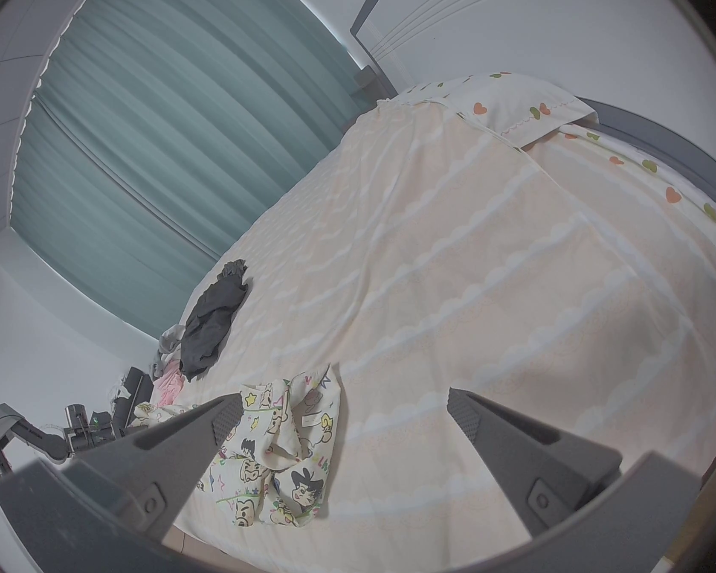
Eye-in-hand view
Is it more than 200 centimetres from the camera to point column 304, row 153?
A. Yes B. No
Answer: B
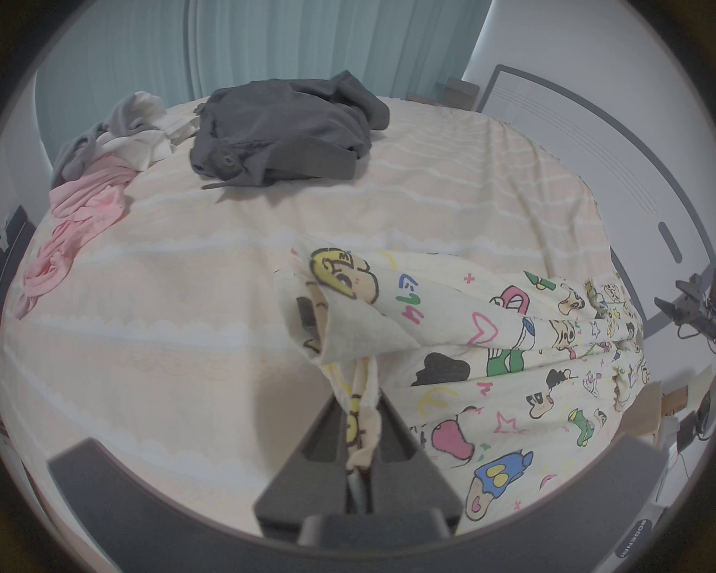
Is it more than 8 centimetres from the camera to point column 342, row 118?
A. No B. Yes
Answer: B
